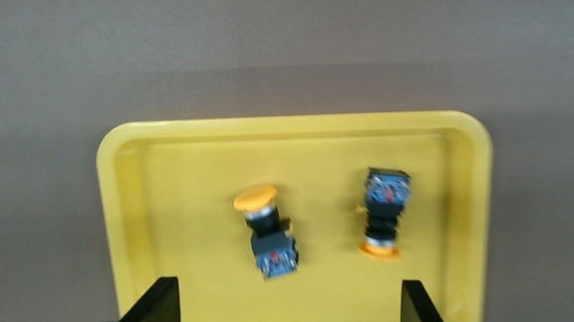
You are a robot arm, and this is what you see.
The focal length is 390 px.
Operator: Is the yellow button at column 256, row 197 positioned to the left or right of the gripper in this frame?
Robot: Left
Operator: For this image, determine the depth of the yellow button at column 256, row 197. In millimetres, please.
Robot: 332 millimetres
